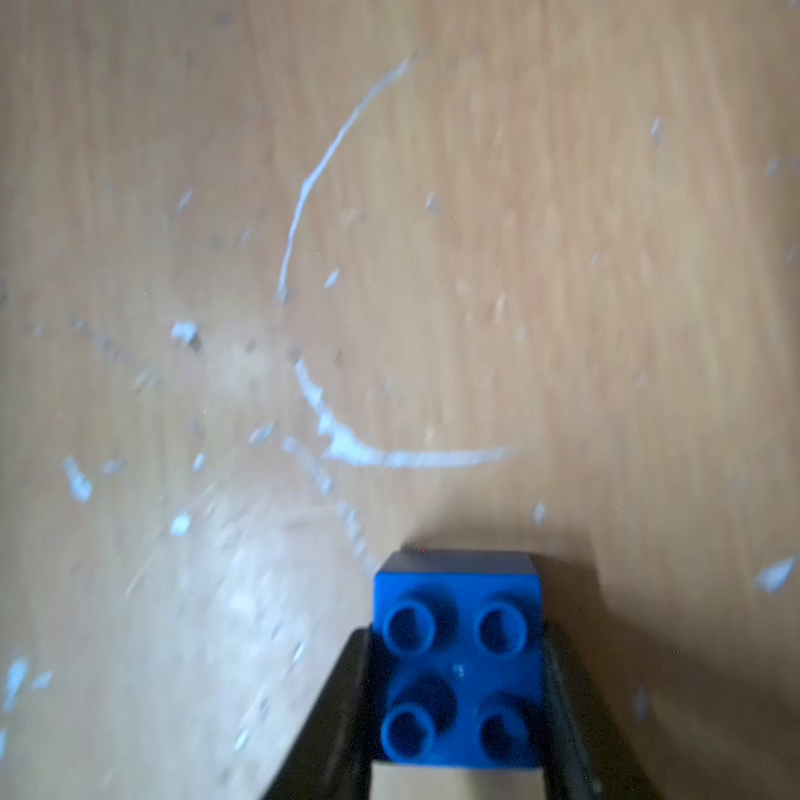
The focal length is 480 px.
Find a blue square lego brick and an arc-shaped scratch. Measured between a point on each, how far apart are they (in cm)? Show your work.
Blue square lego brick: pixel (458, 602), depth ≈ 8.9 cm
Arc-shaped scratch: pixel (387, 81), depth ≈ 12.1 cm
Offset across the image ≈ 11.0 cm
Depth offset = 12.1 - 8.9 = 3.2 cm
Total distance = √(offset across the image² + depth offset²) = √(11.0² + 3.2²) = 11.5 cm
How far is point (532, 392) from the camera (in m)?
0.11
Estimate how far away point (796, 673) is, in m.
0.10
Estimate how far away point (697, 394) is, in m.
0.10
